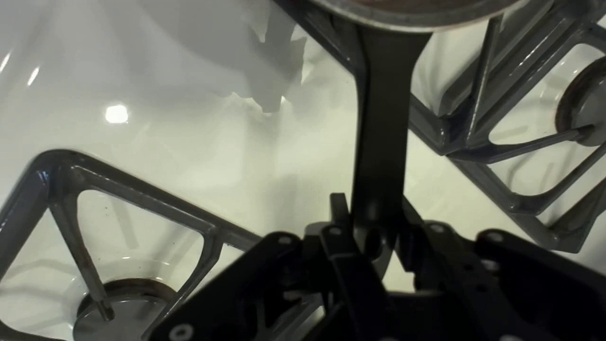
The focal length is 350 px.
**Of the spot at <322, 201> and the spot at <231, 144>, which has the smaller depth?
[A] the spot at <322, 201>
[B] the spot at <231, 144>**
B

**Is the distance from the camera to the spot at <59, 292> greater than the distance to the spot at <257, 28>?
[A] Yes
[B] No**
A

**Find the distance between the spot at <257, 28> and the spot at <229, 121>.
[A] 1.6 centimetres
[B] 6.0 centimetres
[C] 3.0 centimetres**
B

**Camera-wise, the spot at <569, 157> or the spot at <229, 121>, which is closer?
[A] the spot at <229, 121>
[B] the spot at <569, 157>**
A

**Roughly how far is the spot at <322, 201> from the spot at <569, 157> in the actual scene?
[A] 27.5 centimetres
[B] 60.2 centimetres**
A

**What's the spatial distance between the spot at <181, 58> and the spot at <59, 292>?
[A] 15.9 centimetres
[B] 22.4 centimetres**
B

